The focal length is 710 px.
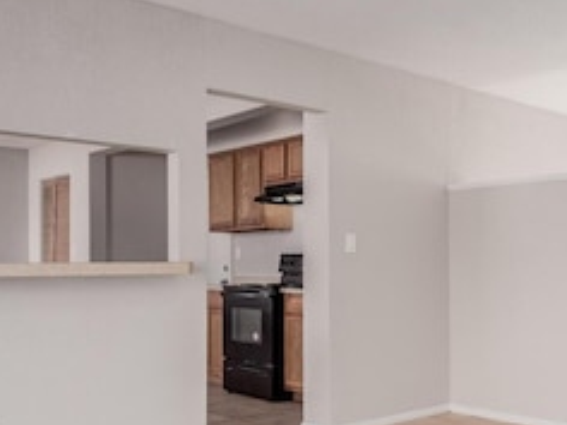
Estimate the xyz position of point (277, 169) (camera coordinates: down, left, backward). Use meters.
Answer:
(-0.37, 0.00, -6.59)

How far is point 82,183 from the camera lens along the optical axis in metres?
7.43

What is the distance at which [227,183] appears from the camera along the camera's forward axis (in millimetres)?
7349

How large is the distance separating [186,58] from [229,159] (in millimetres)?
3025

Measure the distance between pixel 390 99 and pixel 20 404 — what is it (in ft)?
9.81

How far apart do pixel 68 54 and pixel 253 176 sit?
311 cm

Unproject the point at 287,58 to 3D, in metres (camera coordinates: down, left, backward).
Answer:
(-0.96, -0.06, -4.70)

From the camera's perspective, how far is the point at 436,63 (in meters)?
5.07

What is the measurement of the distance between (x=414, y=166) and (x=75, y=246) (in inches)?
147

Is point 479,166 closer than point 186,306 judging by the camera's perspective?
No

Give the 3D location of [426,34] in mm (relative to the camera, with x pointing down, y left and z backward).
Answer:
(-1110, -903, -4454)

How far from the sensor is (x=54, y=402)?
382 cm

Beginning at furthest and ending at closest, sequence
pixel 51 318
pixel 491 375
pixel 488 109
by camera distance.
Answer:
pixel 488 109, pixel 491 375, pixel 51 318

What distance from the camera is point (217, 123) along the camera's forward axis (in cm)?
717

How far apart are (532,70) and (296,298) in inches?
102

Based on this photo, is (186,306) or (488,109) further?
(488,109)

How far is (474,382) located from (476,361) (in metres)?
0.17

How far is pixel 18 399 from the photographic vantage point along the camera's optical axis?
147 inches

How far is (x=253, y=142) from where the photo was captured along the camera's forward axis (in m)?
6.99

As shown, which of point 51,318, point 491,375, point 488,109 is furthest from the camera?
point 488,109

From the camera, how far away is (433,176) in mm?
5362

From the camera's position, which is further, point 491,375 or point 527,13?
point 491,375

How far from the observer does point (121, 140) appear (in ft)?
13.4
